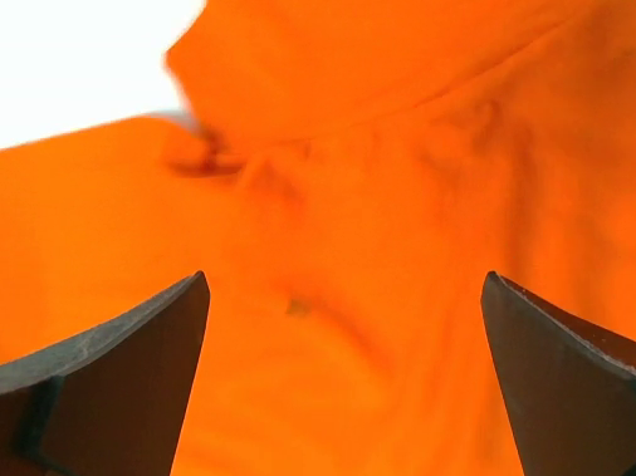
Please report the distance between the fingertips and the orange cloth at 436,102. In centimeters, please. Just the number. 10.6
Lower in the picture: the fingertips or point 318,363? point 318,363
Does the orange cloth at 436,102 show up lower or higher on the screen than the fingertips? higher
